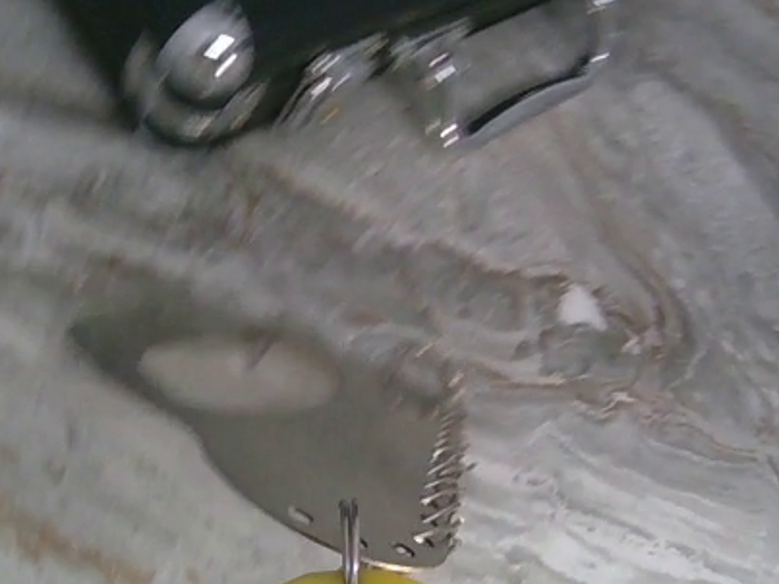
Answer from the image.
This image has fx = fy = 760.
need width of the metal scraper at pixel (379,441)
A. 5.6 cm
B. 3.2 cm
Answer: A. 5.6 cm
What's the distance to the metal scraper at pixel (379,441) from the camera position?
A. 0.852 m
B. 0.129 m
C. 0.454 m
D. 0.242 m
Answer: D. 0.242 m
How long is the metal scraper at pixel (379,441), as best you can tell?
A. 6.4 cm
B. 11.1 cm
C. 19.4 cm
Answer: B. 11.1 cm
